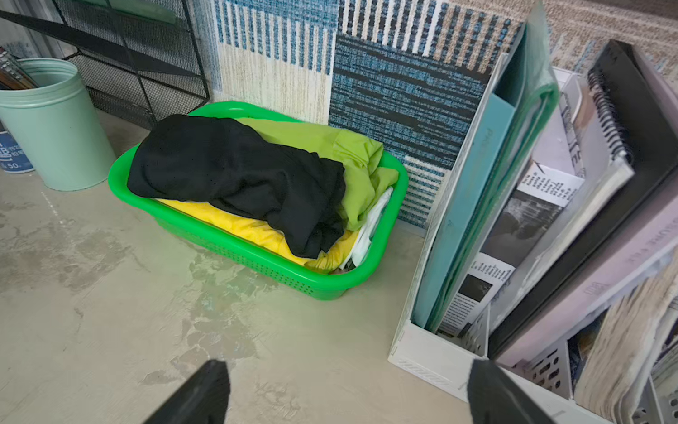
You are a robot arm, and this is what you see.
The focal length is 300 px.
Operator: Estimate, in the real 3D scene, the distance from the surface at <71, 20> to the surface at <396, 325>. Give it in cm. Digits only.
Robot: 79.9
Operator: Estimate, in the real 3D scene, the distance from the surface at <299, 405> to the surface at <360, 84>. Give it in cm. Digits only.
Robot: 40.6
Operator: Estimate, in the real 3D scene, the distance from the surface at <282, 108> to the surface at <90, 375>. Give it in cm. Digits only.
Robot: 43.0
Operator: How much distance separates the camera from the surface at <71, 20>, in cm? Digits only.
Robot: 60.9
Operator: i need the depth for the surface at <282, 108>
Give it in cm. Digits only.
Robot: 54.9
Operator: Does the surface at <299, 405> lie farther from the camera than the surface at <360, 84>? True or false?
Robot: false
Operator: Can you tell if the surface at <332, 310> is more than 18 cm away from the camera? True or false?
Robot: true
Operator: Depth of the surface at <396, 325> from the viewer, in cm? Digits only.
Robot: 40.9
